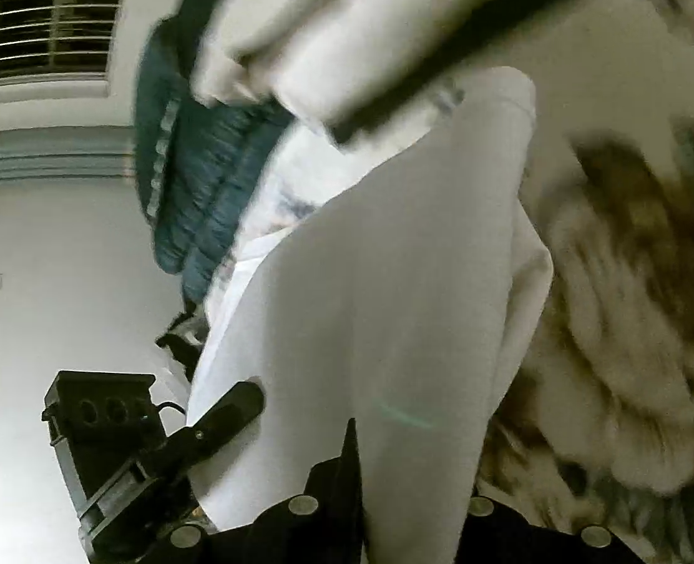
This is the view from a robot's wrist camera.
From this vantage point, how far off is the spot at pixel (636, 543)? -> Approximately 15.3 centimeters.
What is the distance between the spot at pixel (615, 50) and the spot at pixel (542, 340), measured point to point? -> Approximately 23.0 centimeters.
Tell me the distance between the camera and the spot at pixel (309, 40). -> Approximately 24.3 centimeters.
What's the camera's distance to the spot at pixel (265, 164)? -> Approximately 62.6 centimeters.
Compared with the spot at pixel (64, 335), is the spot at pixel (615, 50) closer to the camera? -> Yep.
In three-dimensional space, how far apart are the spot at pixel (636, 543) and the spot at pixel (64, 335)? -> Approximately 204.4 centimeters.
